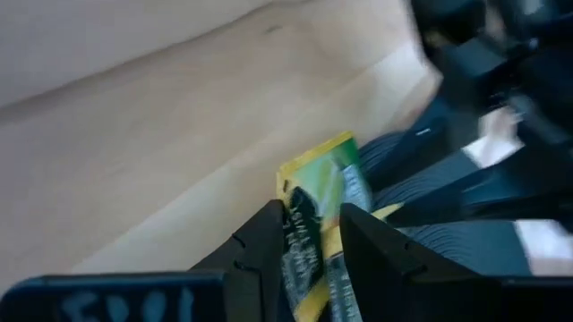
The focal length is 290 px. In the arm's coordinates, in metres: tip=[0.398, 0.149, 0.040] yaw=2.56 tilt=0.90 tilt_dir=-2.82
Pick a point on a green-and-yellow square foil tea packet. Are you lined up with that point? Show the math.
Green-and-yellow square foil tea packet: pixel (324, 193)
Going straight down, the gripper lands at: (298, 217)
Error right in the picture: about 0.016 m
Error up in the picture: about 0.012 m
Picture right, in the arm's axes = (cos(yaw), sin(yaw)) = (cos(2.56), sin(2.56)) = (-0.836, 0.549)
Picture up, in the arm's axes = (-sin(yaw), cos(yaw)) = (-0.549, -0.836)
Move = error right * picture right + error up * picture up = 0.016 * (-0.836, 0.549) + 0.012 * (-0.549, -0.836) = (-0.020, -0.001) m
Target = tip + move = (0.398, 0.149) + (-0.020, -0.001) = (0.378, 0.148) m
Distance to move = sqrt((-0.020)^2 + (-0.001)^2) = 0.02002 m
Lined up (within 0.02 m)? 0.02002 >= 0.02, so no
